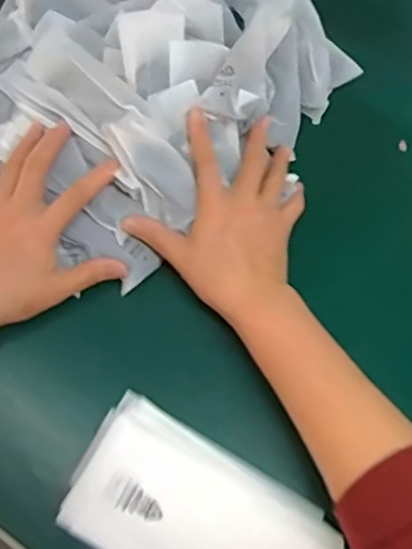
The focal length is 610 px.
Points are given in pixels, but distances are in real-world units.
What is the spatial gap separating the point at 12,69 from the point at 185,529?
404mm

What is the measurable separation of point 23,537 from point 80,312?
0.16 metres

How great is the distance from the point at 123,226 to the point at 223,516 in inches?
8.58

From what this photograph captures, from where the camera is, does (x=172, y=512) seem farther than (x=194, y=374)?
No

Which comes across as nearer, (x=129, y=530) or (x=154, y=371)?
(x=129, y=530)

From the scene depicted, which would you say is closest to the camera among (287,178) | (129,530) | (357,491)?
(357,491)

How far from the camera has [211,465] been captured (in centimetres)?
44.3

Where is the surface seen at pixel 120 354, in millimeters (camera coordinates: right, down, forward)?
(-64, 59, 474)

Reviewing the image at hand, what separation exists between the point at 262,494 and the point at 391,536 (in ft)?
0.38

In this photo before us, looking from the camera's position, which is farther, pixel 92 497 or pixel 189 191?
pixel 189 191

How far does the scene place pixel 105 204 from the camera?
1.592 feet

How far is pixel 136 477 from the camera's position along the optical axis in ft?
1.42

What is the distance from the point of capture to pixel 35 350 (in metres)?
0.47

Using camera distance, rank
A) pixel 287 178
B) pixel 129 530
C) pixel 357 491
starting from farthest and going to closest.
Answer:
pixel 287 178 → pixel 129 530 → pixel 357 491

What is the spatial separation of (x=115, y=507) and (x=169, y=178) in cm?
23.0

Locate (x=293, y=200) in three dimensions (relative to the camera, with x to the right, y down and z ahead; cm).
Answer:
(7.3, -6.2, 50.6)

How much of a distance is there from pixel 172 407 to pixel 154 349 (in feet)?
0.15

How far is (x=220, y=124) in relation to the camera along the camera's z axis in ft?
1.61

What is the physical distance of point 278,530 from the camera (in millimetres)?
417

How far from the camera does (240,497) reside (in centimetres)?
43.0

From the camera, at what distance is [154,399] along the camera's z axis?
472 millimetres

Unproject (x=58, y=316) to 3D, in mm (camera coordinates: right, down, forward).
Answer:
(-115, 31, 483)

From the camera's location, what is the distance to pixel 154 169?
0.45 metres
